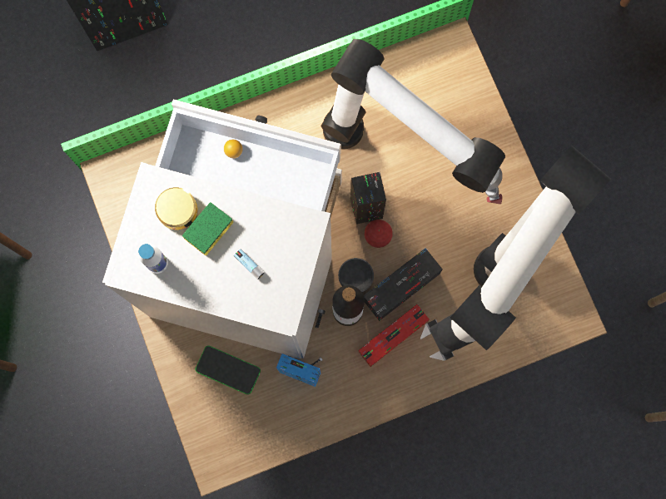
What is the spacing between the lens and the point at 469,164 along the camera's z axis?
7.441 feet

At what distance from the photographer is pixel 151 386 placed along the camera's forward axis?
3.517 meters

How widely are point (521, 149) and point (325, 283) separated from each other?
623 millimetres

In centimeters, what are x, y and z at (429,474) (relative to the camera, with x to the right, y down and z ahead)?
(31.5, 73.1, 345.9)

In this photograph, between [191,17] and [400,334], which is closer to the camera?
[400,334]

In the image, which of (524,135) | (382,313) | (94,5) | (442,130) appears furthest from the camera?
(524,135)

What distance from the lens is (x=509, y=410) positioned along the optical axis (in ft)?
11.472

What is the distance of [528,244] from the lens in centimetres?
206.6

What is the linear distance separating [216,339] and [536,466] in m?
1.312

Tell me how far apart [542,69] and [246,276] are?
1.900m

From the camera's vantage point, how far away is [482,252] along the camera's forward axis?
270.6cm

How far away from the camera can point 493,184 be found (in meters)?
2.369

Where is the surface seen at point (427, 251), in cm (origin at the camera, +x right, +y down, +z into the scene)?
(23.6, 0.5, 266.9)

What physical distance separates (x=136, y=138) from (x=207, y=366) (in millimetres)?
624

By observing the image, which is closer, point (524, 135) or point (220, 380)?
point (220, 380)

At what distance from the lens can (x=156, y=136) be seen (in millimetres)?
2803

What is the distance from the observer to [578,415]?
11.459 feet

